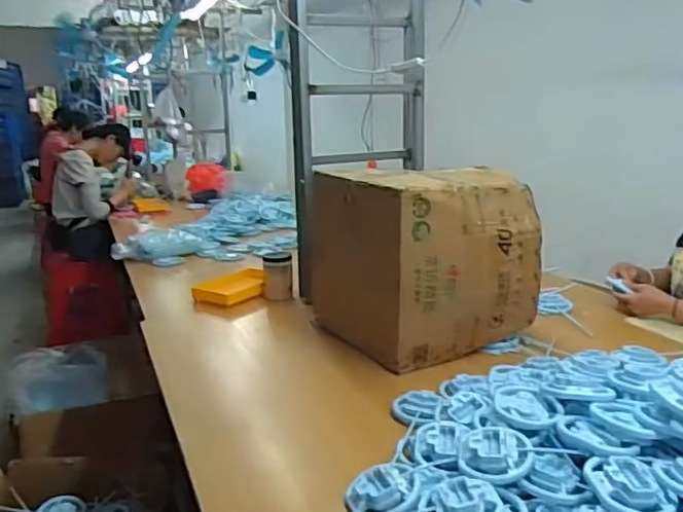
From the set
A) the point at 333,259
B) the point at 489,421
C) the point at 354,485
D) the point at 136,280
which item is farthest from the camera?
the point at 136,280

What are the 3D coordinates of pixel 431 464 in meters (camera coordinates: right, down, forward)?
(0.130, 0.300, 0.881)

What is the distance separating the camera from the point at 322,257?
59.85 inches

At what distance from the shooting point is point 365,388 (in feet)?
4.487

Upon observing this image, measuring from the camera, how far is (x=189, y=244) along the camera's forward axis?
7.949 ft

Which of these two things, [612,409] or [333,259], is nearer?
[612,409]

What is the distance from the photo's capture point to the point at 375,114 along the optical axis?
2699mm

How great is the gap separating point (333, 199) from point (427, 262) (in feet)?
0.984

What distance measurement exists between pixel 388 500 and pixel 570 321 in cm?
88.5

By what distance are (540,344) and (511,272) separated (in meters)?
0.182

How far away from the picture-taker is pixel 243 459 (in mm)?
999

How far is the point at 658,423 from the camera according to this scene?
81.0 centimetres

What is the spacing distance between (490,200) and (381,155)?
1.643 ft

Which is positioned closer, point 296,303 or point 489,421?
point 489,421

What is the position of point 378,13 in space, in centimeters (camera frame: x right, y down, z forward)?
(15.5, -102.5, 258.7)

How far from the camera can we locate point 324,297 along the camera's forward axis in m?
1.523

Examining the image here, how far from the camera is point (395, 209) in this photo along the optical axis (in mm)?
1177

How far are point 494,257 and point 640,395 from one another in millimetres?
427

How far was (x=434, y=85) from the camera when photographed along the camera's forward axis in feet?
8.607

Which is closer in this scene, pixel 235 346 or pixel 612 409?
pixel 612 409

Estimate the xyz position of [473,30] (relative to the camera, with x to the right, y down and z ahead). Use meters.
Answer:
(0.524, -0.896, 2.425)

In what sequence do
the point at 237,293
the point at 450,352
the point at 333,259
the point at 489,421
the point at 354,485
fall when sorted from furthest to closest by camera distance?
the point at 237,293 → the point at 333,259 → the point at 450,352 → the point at 489,421 → the point at 354,485

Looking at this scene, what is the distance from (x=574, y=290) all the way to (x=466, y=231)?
0.617 m
